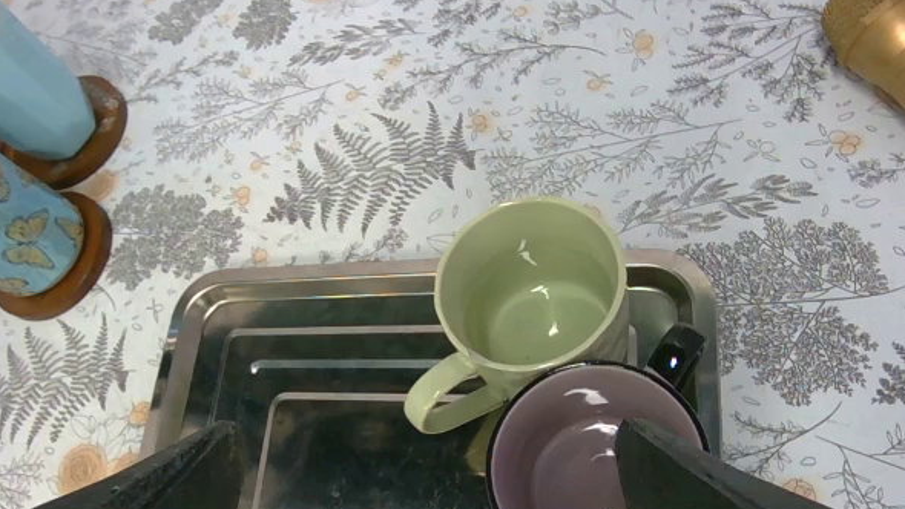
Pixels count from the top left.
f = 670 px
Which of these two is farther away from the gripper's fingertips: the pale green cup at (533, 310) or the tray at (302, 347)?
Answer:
the tray
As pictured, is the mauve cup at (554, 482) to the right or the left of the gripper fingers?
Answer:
right
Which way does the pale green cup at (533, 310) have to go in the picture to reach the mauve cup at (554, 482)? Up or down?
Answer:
down
